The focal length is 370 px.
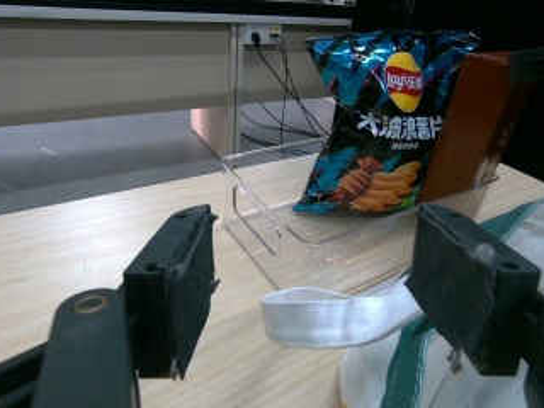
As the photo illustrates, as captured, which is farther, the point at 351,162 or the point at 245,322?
the point at 351,162

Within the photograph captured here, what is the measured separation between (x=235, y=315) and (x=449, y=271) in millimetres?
246

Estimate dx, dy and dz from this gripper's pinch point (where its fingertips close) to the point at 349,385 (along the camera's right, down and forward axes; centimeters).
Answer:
(3.8, 11.4, 13.2)

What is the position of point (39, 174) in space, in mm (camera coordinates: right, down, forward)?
(-1011, -130, 1644)

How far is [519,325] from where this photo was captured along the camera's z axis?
69mm

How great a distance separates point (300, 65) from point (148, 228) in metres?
1.490

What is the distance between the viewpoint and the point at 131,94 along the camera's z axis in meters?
1.430

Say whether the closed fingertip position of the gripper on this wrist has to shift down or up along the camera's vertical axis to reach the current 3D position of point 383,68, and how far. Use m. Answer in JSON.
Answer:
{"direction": "up", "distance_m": 0.133}

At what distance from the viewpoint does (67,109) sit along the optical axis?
1.346 meters

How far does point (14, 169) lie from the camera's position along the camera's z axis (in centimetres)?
166.0

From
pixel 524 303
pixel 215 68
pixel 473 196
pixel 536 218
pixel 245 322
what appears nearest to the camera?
pixel 524 303

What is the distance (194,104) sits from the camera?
1.583 m

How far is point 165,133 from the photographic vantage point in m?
2.100

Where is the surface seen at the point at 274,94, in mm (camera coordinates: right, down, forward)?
(13, -511, 1728)

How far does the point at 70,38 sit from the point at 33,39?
10.7 centimetres

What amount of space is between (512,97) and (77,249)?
41.9cm

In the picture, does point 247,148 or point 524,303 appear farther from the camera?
point 247,148

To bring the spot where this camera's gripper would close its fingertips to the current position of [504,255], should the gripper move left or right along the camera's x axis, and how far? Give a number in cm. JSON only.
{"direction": "right", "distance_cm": 3.2}

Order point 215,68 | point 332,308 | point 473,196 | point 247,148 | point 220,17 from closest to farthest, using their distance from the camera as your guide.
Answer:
point 332,308
point 473,196
point 220,17
point 215,68
point 247,148

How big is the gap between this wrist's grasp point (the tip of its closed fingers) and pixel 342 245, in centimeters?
18.1

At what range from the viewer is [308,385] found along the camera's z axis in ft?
0.846

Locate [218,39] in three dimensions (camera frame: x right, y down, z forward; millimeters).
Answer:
(-214, -658, 1490)

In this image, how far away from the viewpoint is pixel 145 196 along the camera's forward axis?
44.3 centimetres

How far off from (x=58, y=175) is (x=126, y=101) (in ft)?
1.683

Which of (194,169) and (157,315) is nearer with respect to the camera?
(157,315)

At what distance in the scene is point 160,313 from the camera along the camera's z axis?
0.070 metres

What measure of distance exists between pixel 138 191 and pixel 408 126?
1.031ft
